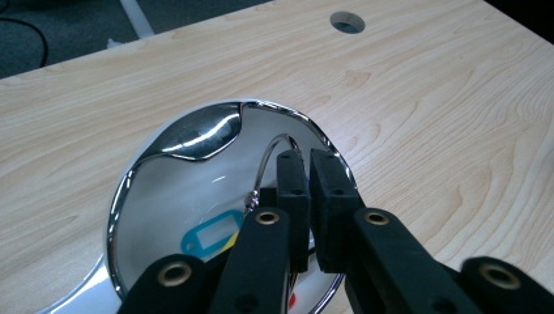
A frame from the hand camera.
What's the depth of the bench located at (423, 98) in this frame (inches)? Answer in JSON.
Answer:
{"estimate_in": 12.9}
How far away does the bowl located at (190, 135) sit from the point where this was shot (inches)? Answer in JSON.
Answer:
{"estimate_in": 5.1}
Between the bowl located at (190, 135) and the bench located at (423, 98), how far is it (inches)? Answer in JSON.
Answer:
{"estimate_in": 11.6}
